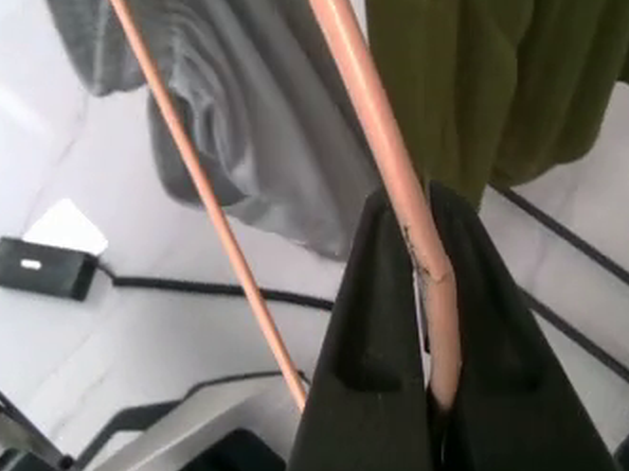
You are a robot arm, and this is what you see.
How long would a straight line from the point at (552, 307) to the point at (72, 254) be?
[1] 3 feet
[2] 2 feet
1

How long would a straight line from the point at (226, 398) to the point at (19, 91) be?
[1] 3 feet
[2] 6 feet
1

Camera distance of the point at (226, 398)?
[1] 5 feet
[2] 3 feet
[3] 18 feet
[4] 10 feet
2

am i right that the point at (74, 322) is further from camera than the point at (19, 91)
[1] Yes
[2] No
2

